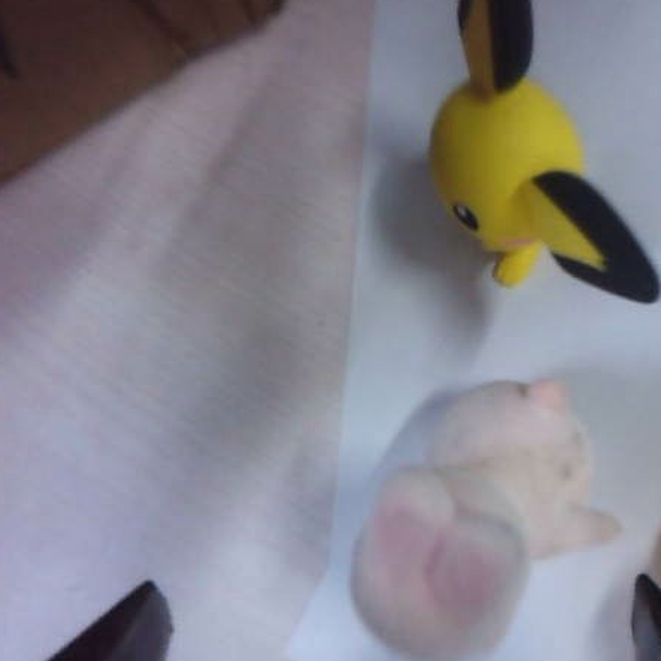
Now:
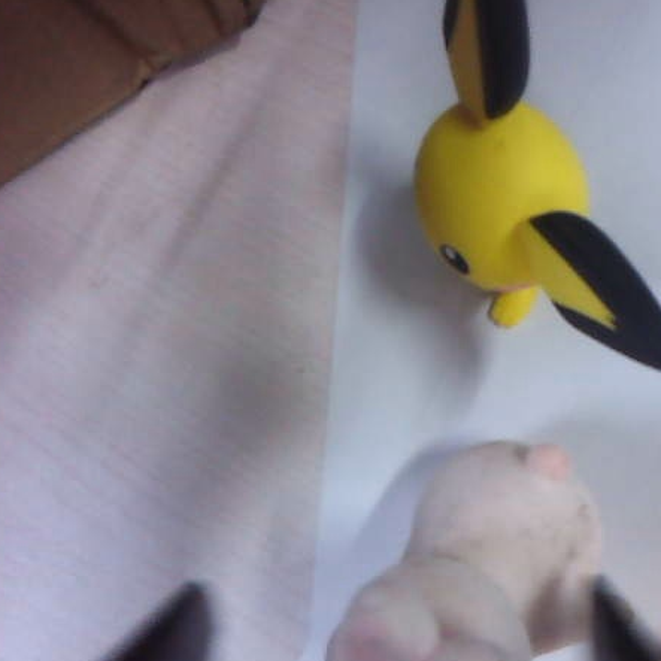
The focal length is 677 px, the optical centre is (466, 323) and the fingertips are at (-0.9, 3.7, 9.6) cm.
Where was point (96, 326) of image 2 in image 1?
[133, 283]
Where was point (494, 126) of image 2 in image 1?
[501, 99]
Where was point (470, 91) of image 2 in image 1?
[481, 68]
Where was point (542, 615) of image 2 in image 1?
[541, 525]
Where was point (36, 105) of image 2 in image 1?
[81, 82]
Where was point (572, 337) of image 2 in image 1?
[568, 291]
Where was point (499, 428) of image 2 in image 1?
[502, 373]
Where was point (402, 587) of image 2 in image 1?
[424, 473]
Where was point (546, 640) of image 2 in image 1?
[545, 547]
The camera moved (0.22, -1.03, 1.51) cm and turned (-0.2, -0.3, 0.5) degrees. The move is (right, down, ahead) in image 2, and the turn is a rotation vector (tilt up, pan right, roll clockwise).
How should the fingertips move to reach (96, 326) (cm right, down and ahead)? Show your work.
Same point in image 1: (133, 283)
Lens distortion: small
Without the rotation = (133, 283) rotated by (0.2, 0.3, -0.5) degrees = (137, 284)
Parallax in y = 284 − 326 = -42 px
Pixels from centre = 284 − 323 = -39 px
Depth = (focal length × move down − pixels from centre × move ahead) ÷ parallax = (677 × (-1.03) − (-39) × 1.51) ÷ (-42) = (-697.31 − (-58.89)) ÷ (-42) = -638.42 ÷ (-42) = 15.2 cm
Right of the camera = (x − centre x) × depth ÷ focal length = (96 − 466) × 15.2 ÷ 677 = -8.3 cm
Down from the camera = (y − centre y) × depth ÷ focal length = (326 − 323) × 15.2 ÷ 677 = 0.1 cm
From the fingertips = (right, down, depth) − fingertips = (-8.3, 0.1, 15.2) − (-0.9, 3.7, 9.6) = (-7.4, -3.6, 5.6) cm
Would the fingertips close on that exact spot? no
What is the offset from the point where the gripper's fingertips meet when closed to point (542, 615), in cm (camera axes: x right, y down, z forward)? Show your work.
Same point in image 1: (541, 525)
Lens distortion: small
Without the rotation = (541, 525) rotated by (0.2, 0.3, -0.5) degrees = (546, 522)
Parallax in y = 522 − 615 = -93 px
Pixels from centre = 522 − 323 = 199 px
Depth = (focal length × move down − pixels from centre × move ahead) ÷ parallax = (677 × (-1.03) − 199 × 1.51) ÷ (-93) = (-697.31 − 300.49) ÷ (-93) = -997.8 ÷ (-93) = 10.7 cm
Right of the camera = (x − centre x) × depth ÷ focal length = (542 − 466) × 10.7 ÷ 677 = 1.2 cm
Down from the camera = (y − centre y) × depth ÷ focal length = (615 − 323) × 10.7 ÷ 677 = 4.6 cm
From the fingertips = (right, down, depth) − fingertips = (1.2, 4.6, 10.7) − (-0.9, 3.7, 9.6) = (2.1, 0.9, 1.1) cm
Would the fingertips close on that exact spot? maybe
